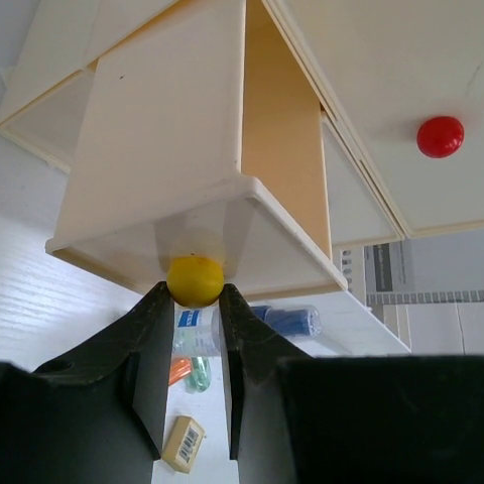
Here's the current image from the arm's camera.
Query: How much distance separates the camera from the yellow knob @ (194, 277)?
A) 12.7 centimetres B) 7.2 centimetres
Result: A) 12.7 centimetres
Query: will need to grip the yellow knob @ (194, 277), how wide is it
A) 3.0 centimetres B) 1.9 centimetres
Result: B) 1.9 centimetres
